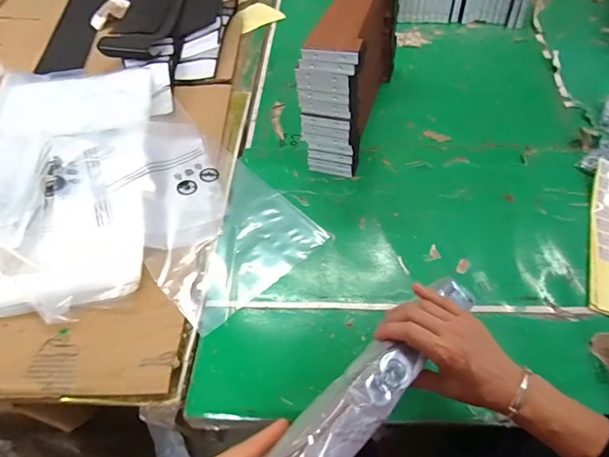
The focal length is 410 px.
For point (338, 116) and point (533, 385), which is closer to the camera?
point (533, 385)

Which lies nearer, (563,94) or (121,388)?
(121,388)

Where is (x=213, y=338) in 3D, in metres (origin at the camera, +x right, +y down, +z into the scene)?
(-0.123, 0.150, 0.559)

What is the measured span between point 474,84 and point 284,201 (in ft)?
1.523

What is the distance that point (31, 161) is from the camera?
682mm

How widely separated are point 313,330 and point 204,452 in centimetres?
65.3

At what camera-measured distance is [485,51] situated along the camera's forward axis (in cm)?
89.3

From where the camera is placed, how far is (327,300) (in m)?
0.587

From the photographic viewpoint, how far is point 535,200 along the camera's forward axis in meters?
0.646

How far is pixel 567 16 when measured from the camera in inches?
37.43

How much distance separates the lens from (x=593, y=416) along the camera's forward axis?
363mm

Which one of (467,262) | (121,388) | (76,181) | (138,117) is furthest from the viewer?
(138,117)

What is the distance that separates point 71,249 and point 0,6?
770 mm

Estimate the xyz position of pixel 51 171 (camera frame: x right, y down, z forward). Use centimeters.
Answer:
(-39.9, -8.7, 69.3)

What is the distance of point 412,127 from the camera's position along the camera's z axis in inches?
31.04

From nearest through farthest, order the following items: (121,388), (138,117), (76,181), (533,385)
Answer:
(533,385) < (121,388) < (76,181) < (138,117)

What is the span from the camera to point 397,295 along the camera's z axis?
58.0cm

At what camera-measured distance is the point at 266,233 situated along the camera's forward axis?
0.668 meters

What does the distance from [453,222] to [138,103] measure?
615 mm

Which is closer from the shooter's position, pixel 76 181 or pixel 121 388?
pixel 121 388

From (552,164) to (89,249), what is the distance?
0.755 m

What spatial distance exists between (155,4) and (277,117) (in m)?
0.462

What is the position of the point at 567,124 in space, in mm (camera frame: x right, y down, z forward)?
(477, -188, 726)
